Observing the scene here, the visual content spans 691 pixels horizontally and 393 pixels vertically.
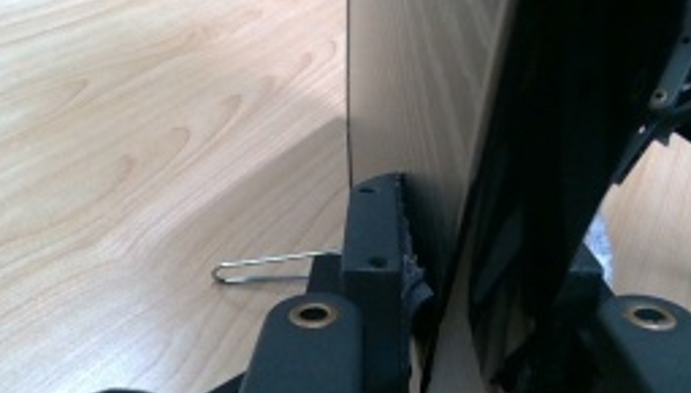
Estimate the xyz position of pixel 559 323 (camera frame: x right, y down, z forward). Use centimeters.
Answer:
(3.0, 1.8, 7.9)

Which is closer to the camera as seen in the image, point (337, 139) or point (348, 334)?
point (348, 334)

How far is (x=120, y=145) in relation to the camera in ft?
1.118

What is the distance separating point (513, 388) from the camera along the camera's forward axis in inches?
3.43

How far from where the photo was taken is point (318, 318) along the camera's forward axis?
77 mm

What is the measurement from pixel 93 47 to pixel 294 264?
7.77 inches

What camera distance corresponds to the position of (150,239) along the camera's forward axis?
305 mm

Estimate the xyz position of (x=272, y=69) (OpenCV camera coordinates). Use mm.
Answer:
(-52, -91, 429)

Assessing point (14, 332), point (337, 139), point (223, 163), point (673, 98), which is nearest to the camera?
point (673, 98)

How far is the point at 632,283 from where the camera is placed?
39.6 cm

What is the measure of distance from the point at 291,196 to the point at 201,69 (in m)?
0.119

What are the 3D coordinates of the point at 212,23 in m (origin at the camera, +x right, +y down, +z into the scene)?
(-0.097, -0.127, 0.445)

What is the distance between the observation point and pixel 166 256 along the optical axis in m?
0.302

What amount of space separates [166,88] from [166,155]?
0.060m

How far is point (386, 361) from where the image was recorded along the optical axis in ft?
0.264

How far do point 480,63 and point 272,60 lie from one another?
38.9 cm

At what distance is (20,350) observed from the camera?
250 millimetres

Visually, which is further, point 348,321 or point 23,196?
point 23,196

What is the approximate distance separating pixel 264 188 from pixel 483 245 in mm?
287

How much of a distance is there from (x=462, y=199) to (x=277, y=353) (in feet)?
0.094

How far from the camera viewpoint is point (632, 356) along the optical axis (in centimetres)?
6.6

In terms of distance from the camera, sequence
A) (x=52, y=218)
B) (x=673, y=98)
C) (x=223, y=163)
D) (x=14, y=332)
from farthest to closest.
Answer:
(x=223, y=163)
(x=52, y=218)
(x=14, y=332)
(x=673, y=98)

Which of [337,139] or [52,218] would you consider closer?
[52,218]
